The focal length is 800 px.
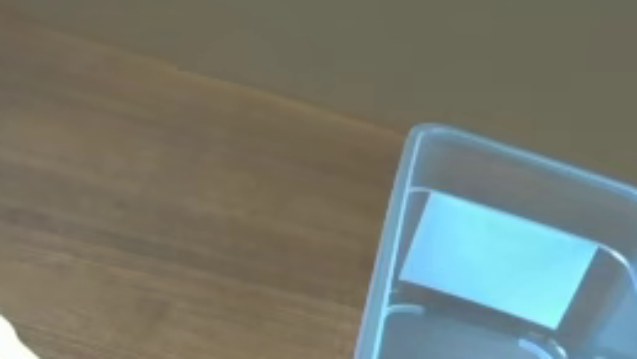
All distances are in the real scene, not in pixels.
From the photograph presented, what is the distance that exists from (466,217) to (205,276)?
0.449ft

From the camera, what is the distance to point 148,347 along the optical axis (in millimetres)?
354

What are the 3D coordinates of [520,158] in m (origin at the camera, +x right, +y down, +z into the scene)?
(0.100, -0.010, 0.393)

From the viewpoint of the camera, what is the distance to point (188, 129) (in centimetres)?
54.5

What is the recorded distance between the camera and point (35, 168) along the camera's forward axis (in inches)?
17.96

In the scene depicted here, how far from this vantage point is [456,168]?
39.8cm

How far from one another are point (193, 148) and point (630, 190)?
0.271m

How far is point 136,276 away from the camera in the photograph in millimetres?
395

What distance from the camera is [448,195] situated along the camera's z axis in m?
0.404

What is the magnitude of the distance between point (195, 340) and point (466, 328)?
14.7cm

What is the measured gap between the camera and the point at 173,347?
1.174ft

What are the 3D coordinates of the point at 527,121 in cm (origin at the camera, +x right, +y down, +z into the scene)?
(16.2, -4.5, 61.7)

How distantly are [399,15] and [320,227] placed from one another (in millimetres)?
197

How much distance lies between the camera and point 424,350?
0.399 metres

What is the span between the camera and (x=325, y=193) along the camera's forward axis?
1.699 ft

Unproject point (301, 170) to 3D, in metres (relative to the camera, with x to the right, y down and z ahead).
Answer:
(-0.011, -0.005, 0.533)

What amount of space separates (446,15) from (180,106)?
0.204 meters

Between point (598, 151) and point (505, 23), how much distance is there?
5.08 inches
